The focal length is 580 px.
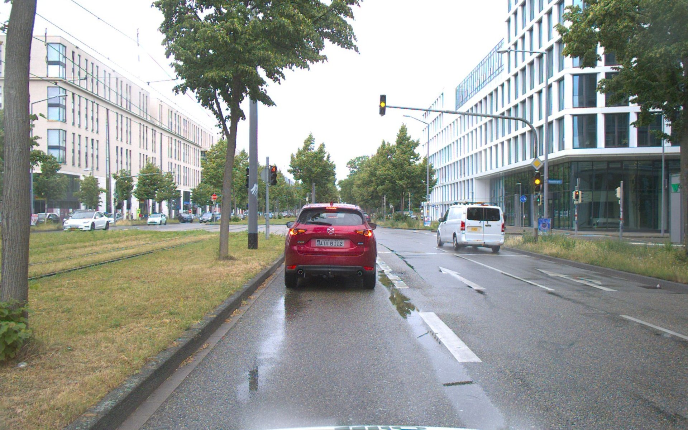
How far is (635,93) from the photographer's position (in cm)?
1700

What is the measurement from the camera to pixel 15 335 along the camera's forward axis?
4903 mm

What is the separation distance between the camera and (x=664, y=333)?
7614mm

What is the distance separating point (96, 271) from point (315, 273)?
5512 mm

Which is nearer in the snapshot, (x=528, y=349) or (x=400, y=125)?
(x=528, y=349)

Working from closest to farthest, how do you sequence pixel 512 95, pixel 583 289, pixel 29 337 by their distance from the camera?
pixel 29 337
pixel 583 289
pixel 512 95

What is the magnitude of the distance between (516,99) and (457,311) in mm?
60114

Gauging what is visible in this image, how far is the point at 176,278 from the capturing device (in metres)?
11.7

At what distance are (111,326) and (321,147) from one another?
64.5 metres

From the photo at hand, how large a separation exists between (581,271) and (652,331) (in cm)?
838

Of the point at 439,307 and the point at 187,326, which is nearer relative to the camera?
the point at 187,326

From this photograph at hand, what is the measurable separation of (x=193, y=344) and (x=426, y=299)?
5.08 m

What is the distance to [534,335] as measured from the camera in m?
7.42

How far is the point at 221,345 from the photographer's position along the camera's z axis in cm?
651

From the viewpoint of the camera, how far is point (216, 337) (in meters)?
6.94

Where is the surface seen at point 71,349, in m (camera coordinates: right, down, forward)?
(-2.71, 1.29, 5.64)

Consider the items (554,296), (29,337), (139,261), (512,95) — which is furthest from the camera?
(512,95)

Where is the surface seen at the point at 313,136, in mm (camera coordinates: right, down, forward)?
(-4489, -8778, 71316)

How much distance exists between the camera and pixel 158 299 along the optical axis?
9032mm

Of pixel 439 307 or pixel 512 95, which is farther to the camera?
pixel 512 95

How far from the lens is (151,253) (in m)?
18.8

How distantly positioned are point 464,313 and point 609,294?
3.99 m

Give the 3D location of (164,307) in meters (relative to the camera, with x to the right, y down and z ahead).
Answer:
(-2.64, 1.30, 8.26)
